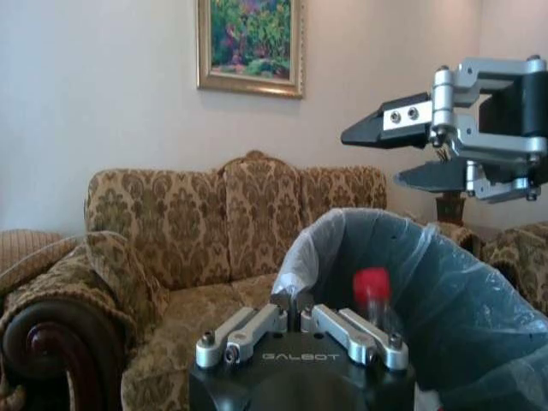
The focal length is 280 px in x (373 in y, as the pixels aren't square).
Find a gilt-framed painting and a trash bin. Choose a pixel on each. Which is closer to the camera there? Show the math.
Gilt-framed painting: at (250, 38), depth ≈ 199.9 cm
Trash bin: at (476, 338), depth ≈ 26.5 cm
Compare the depths: 26.5 < 199.9
Answer: trash bin
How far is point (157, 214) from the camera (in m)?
1.539
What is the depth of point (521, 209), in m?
2.820
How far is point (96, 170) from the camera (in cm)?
167.3
